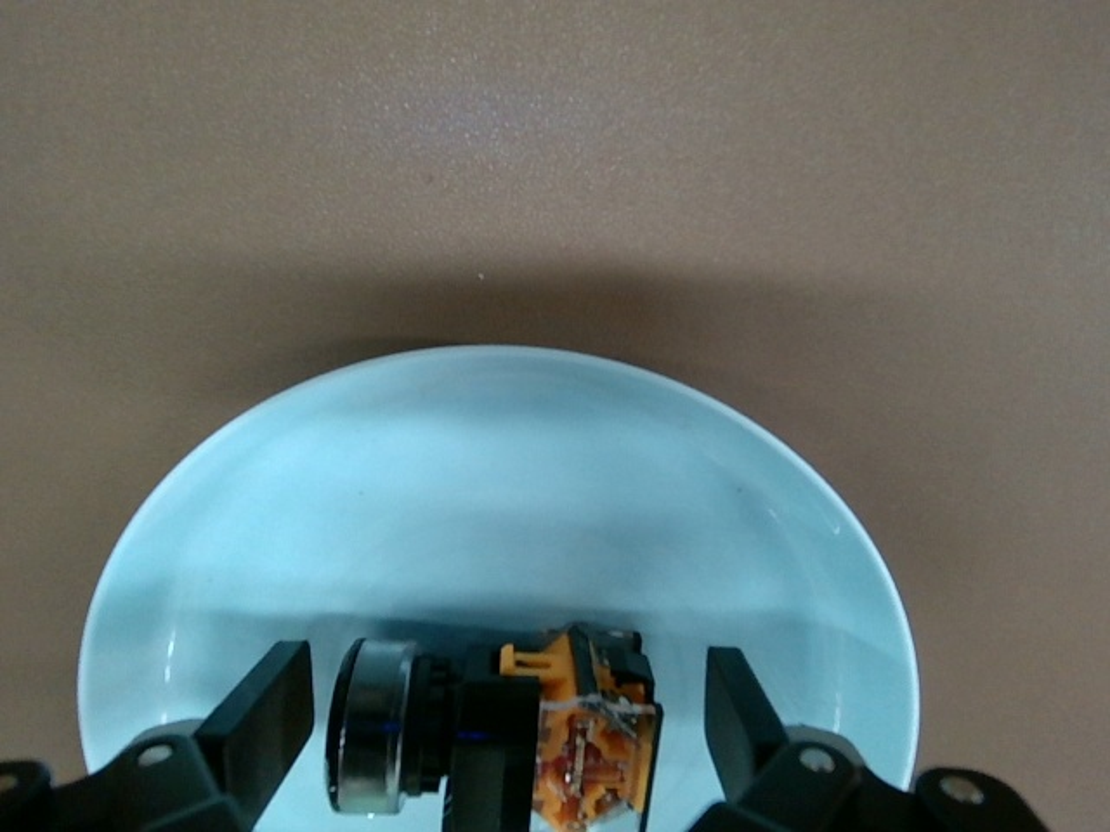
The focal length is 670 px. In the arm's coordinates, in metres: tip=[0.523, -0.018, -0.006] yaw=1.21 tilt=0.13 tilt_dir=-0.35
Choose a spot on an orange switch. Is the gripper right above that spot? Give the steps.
Orange switch: pixel (583, 749)
Where the gripper would land: (515, 662)
Offset right in the image ≈ 0.015 m
Offset up in the image ≈ -0.001 m
Image right, in the arm's axes = (cos(yaw), sin(yaw)) = (cos(1.21), sin(1.21)) = (0.353, 0.936)
Image up, in the arm's axes = (-sin(yaw), cos(yaw)) = (-0.936, 0.353)
Move = offset right × image right + offset up × image up = 0.015 × (0.353, 0.936) + (-0.001) × (-0.936, 0.353) = (0.006, 0.014) m
Target = tip + move = (0.523, -0.018) + (0.006, 0.014) = (0.529, -0.004) m
Length of the move = √(0.006² + 0.014²) = 0.015 m
Lined up (within 0.02 m)? 0.015 < 0.02, so yes
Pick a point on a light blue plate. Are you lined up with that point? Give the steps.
Light blue plate: pixel (503, 487)
Where the gripper would land: (515, 662)
Offset right in the image ≈ -0.001 m
Offset up in the image ≈ 0.046 m
Image right, in the arm's axes = (cos(yaw), sin(yaw)) = (cos(1.21), sin(1.21)) = (0.353, 0.936)
Image up, in the arm's axes = (-sin(yaw), cos(yaw)) = (-0.936, 0.353)
Move = offset right × image right + offset up × image up = -0.001 × (0.353, 0.936) + 0.046 × (-0.936, 0.353) = (-0.043, 0.015) m
Target = tip + move = (0.523, -0.018) + (-0.043, 0.015) = (0.480, -0.003) m
Length of the move = √((-0.043)² + 0.015²) = 0.046 m
Lined up (within 0.02 m)? 0.046 ≥ 0.02, so no
